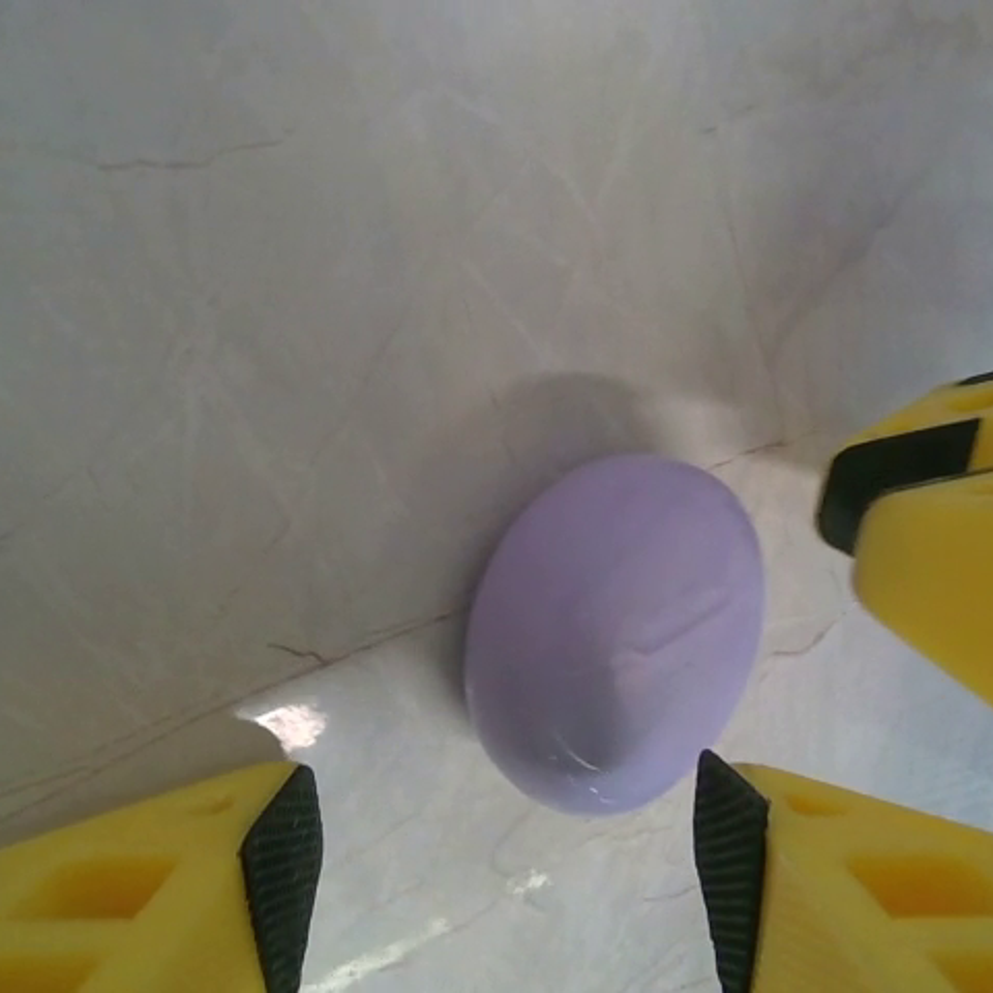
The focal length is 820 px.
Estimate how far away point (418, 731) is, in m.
0.105
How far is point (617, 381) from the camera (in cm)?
11.6
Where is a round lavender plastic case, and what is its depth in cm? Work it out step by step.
Pixel: (619, 605)
Edge pixels: (555, 807), (671, 460)
Size in the image = √((671 - 555)² + (807 - 460)²) = 366 px
Actual size ≈ 4.8 cm
Depth = focal length × actual size / size in the image = 820 × 4.8 / 366 = 10.8 cm
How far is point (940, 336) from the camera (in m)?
0.190
